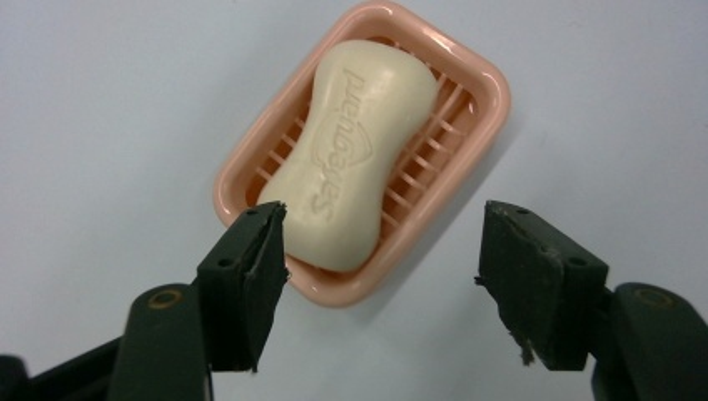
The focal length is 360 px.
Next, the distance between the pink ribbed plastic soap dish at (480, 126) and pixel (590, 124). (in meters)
about 0.061 m
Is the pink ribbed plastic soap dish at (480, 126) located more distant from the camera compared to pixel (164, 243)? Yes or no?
no
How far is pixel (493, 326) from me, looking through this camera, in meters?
about 0.166 m
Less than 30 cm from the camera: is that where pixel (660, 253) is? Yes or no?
yes
